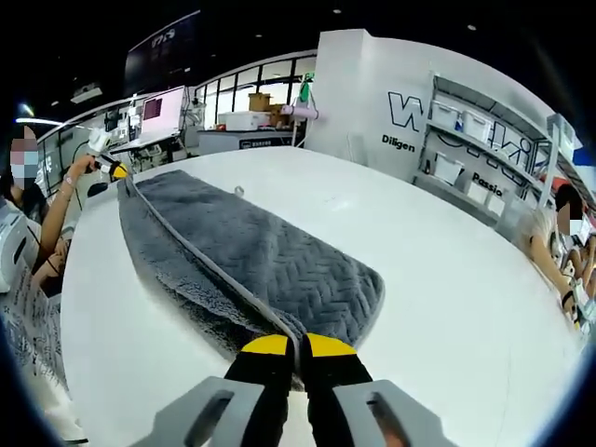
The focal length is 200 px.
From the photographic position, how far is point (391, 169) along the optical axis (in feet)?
7.533

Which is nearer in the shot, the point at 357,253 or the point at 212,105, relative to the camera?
the point at 357,253

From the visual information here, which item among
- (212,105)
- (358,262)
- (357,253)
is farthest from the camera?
(212,105)

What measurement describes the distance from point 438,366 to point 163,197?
1.868 feet

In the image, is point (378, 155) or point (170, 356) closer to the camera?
point (170, 356)

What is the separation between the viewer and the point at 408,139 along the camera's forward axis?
1.989 metres

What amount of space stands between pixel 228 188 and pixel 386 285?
418 millimetres

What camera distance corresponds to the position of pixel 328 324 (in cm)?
18.6

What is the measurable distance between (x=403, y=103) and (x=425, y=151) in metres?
0.684

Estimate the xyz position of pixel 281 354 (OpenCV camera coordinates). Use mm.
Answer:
(-8, 55, 82)

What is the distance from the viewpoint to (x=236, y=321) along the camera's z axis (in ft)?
0.479

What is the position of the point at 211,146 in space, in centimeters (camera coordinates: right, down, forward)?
(-122.4, -130.2, 237.0)

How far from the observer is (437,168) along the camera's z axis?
5.180 ft

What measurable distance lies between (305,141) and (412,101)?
165.4cm

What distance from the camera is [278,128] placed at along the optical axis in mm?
2509

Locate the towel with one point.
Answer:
(279, 261)

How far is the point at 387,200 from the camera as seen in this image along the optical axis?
1.782 ft

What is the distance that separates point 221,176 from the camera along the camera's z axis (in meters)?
0.543
